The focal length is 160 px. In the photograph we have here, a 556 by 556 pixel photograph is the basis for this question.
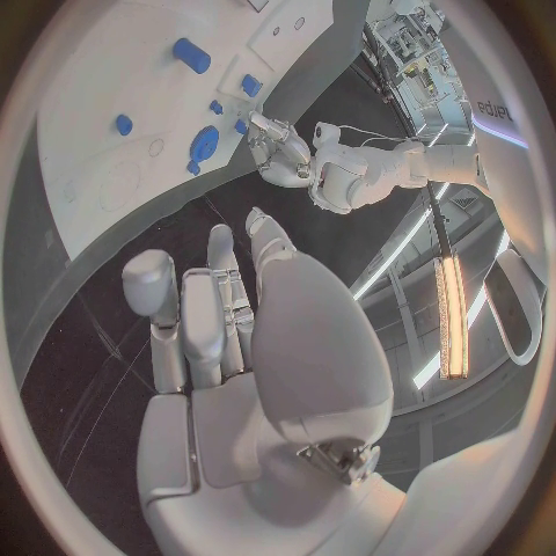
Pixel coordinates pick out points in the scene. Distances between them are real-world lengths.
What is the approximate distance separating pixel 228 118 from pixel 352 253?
1.26 metres

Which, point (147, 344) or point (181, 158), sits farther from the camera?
point (147, 344)

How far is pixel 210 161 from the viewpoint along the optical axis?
0.993 feet

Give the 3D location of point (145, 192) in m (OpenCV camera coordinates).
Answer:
(-0.202, -0.108, 0.184)

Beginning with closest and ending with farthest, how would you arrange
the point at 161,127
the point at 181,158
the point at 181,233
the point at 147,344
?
the point at 161,127 → the point at 181,158 → the point at 147,344 → the point at 181,233

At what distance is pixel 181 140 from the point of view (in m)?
0.18

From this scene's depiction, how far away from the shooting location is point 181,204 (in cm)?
33.3

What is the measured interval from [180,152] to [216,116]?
77 millimetres

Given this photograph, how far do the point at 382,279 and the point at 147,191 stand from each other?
135.51 inches

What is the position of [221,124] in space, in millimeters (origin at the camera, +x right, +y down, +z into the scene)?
(-96, -230, 230)

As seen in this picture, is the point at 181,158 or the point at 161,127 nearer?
the point at 161,127

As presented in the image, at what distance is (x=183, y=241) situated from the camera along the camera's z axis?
28.19 inches

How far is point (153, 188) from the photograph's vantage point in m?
0.20

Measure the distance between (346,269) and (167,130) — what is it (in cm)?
137.5

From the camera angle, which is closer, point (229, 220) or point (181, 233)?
point (181, 233)

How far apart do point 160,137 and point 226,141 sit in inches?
7.49

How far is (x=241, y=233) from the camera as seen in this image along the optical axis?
2.940 ft

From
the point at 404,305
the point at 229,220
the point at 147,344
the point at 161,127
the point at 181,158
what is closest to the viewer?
the point at 161,127

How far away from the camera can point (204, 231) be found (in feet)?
2.59

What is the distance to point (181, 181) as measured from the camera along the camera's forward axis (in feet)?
0.85

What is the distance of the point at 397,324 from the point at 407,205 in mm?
1786

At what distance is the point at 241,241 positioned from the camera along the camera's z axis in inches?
34.84

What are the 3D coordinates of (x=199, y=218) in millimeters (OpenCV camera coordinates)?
(-401, -261, 777)
